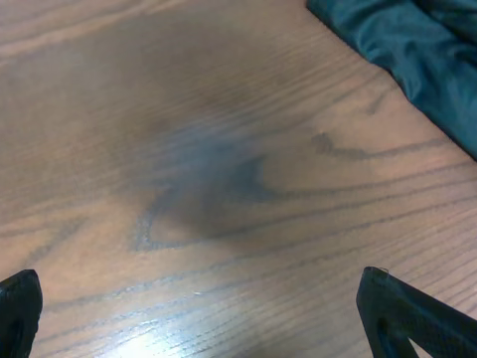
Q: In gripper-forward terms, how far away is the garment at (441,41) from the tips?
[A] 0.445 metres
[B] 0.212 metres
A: [B] 0.212 metres
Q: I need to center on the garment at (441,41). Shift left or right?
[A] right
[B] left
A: [A] right
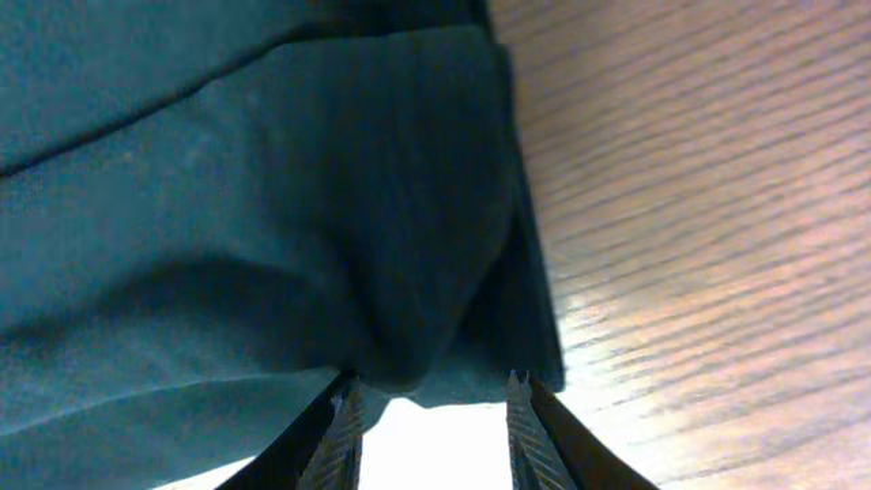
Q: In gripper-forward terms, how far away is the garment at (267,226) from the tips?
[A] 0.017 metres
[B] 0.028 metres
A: [B] 0.028 metres
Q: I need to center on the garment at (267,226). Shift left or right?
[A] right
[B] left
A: [B] left
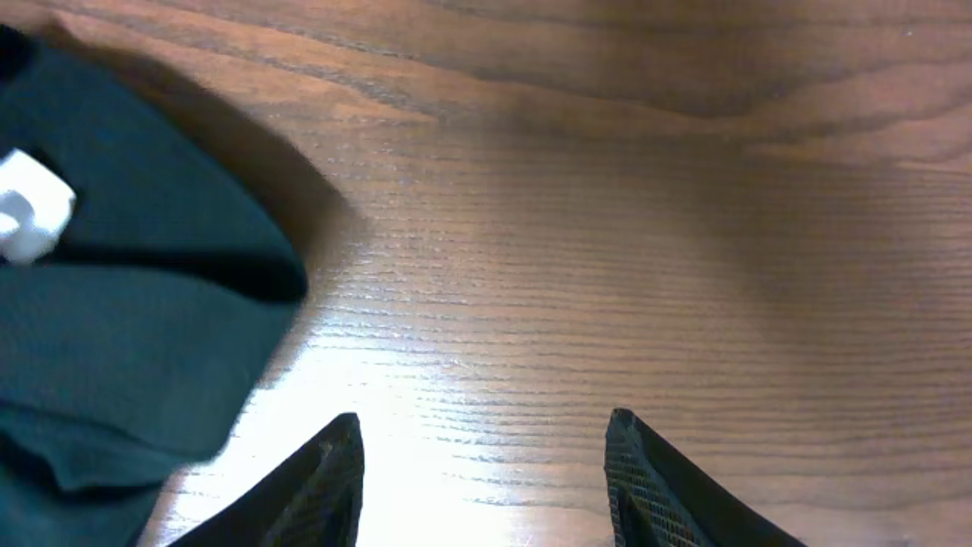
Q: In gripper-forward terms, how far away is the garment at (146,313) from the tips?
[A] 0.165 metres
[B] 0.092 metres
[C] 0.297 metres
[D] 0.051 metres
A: [B] 0.092 metres
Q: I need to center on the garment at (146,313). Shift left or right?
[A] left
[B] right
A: [A] left
